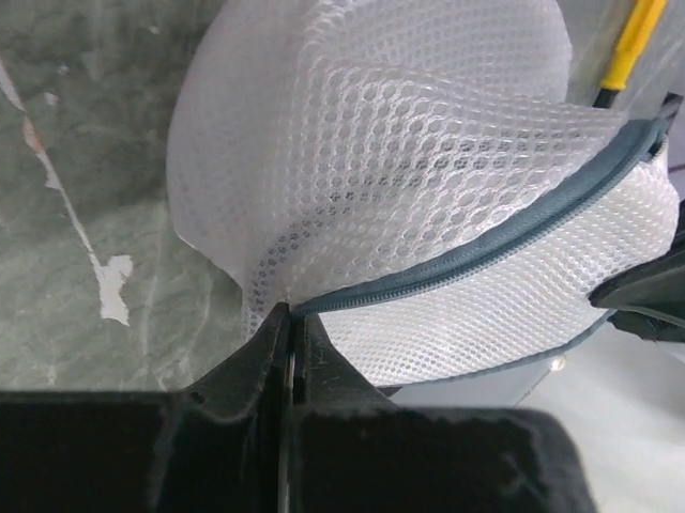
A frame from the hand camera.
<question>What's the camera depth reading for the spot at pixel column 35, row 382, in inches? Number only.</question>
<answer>6.5</answer>
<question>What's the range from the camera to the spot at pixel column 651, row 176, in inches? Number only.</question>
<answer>5.6</answer>
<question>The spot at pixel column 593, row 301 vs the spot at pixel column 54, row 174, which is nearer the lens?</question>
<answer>spot at pixel column 54, row 174</answer>
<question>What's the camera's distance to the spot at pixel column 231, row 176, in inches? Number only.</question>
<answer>5.6</answer>
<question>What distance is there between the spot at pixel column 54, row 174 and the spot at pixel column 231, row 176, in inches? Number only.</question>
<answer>2.1</answer>
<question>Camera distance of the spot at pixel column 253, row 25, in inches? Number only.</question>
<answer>5.1</answer>
